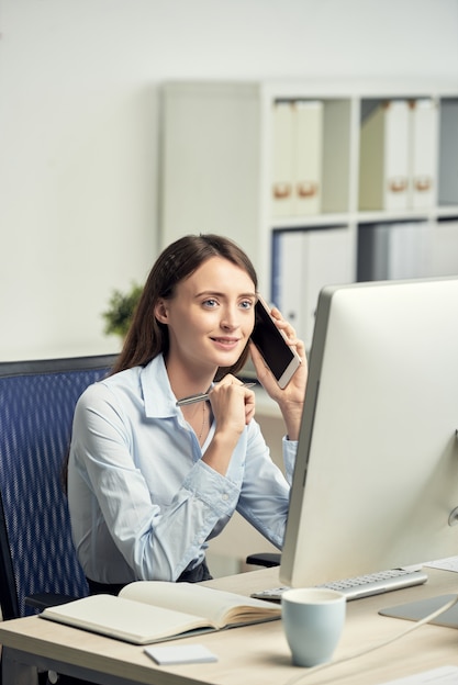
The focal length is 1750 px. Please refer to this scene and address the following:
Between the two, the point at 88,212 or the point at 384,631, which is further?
the point at 88,212

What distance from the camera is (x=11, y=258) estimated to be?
508 centimetres

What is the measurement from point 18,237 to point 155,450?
2376mm

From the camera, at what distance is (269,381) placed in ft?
9.73

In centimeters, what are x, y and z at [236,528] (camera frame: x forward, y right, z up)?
(470, 2, -50)

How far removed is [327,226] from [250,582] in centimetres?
346

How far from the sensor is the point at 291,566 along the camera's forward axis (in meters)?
2.05

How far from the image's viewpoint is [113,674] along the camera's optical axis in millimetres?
1987

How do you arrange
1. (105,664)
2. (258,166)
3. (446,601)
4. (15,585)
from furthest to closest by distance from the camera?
1. (258,166)
2. (15,585)
3. (446,601)
4. (105,664)

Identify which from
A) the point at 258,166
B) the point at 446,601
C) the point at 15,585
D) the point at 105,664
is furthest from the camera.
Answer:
the point at 258,166

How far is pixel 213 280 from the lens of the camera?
285cm

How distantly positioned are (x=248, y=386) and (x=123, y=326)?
8.29 ft

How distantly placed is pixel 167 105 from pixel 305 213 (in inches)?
22.5

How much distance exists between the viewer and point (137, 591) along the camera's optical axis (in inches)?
90.8

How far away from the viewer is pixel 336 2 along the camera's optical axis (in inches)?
240

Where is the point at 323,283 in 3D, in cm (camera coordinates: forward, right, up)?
(568, 31, 19)

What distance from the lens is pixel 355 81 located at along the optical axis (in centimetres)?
568

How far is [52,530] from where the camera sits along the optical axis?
2.95 m

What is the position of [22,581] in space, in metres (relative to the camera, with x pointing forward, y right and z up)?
(2.87, -0.34, -0.39)

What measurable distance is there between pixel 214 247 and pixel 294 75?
3178 millimetres

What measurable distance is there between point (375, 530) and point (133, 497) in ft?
1.66

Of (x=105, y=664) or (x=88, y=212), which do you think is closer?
(x=105, y=664)
